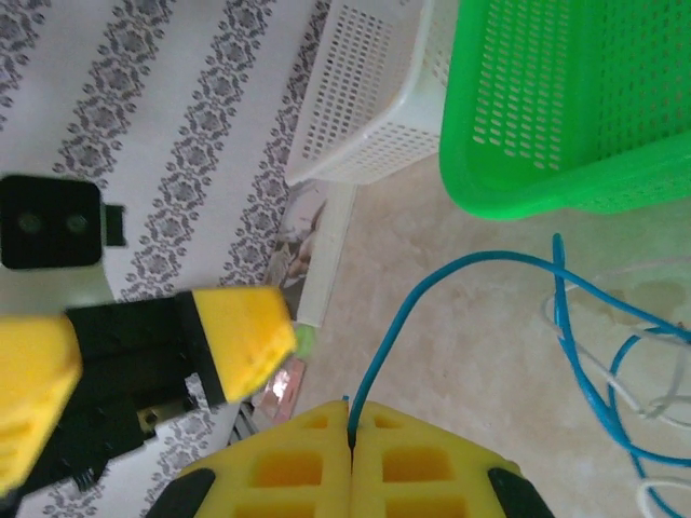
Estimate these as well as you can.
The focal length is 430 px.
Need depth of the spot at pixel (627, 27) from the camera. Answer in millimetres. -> 289 mm
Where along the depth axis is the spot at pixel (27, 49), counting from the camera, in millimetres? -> 557 mm
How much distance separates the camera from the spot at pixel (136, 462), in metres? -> 0.659 m
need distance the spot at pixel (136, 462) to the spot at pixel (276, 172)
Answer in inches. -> 20.4 in
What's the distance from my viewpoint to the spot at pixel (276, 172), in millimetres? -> 724 mm
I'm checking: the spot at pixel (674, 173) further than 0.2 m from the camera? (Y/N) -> N
